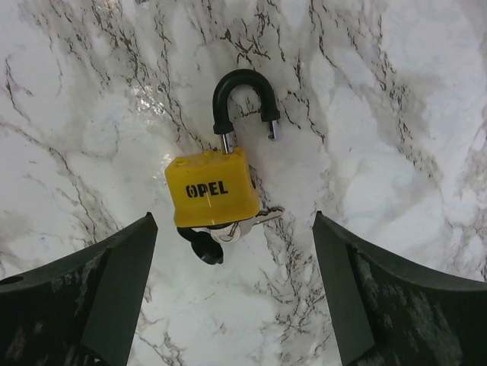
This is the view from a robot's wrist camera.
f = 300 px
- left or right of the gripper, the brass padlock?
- left
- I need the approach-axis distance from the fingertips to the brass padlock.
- 18 mm
